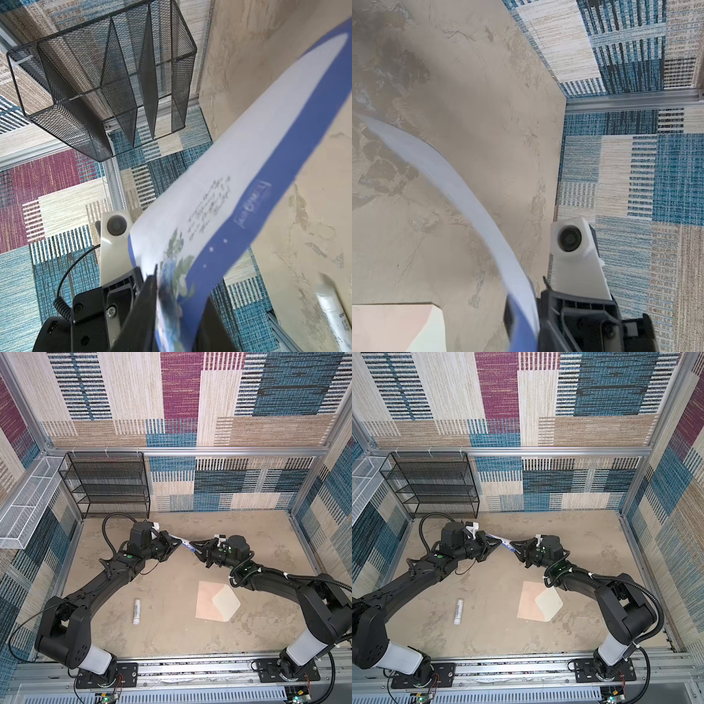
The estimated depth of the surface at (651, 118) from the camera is 73 centimetres.
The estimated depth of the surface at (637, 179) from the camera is 71 centimetres.
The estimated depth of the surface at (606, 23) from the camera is 52 centimetres.
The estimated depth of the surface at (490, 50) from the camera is 44 centimetres.
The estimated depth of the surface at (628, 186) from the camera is 72 centimetres.
